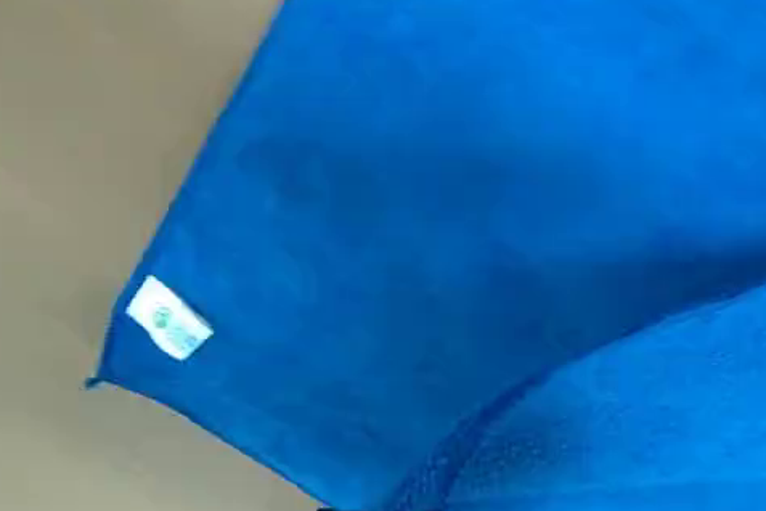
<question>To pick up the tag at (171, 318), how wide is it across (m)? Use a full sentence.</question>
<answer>The real width of the tag at (171, 318) is roughly 0.04 m.</answer>
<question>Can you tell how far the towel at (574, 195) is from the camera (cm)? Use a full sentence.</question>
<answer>From the viewpoint of this photo, the towel at (574, 195) is 22 cm away.</answer>
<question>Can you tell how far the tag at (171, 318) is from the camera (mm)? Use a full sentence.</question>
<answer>From where the picture was taken, the tag at (171, 318) is about 269 mm away.</answer>
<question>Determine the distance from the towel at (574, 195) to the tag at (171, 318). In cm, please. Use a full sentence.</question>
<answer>The 3D distance between the towel at (574, 195) and the tag at (171, 318) comes to 17 cm.</answer>
